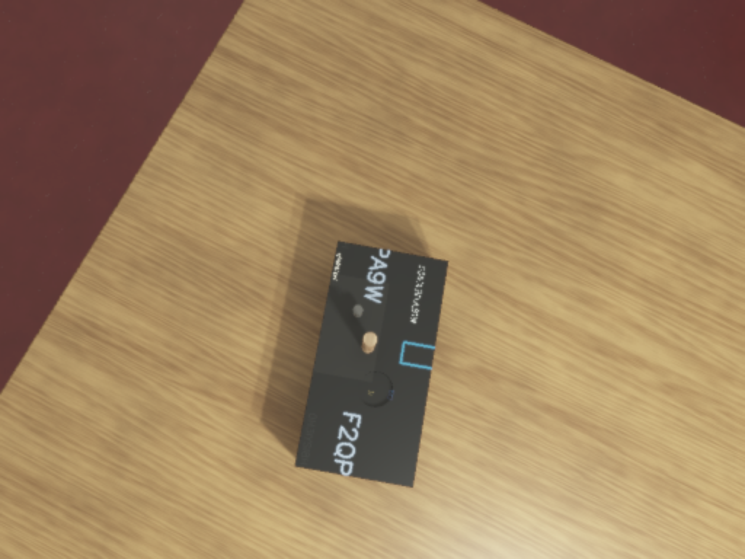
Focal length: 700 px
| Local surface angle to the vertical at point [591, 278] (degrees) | 90 |
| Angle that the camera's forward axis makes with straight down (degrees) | 12 |
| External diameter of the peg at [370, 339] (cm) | 1.0 |
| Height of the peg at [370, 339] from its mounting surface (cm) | 4.9 |
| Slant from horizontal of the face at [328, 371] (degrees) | 0 |
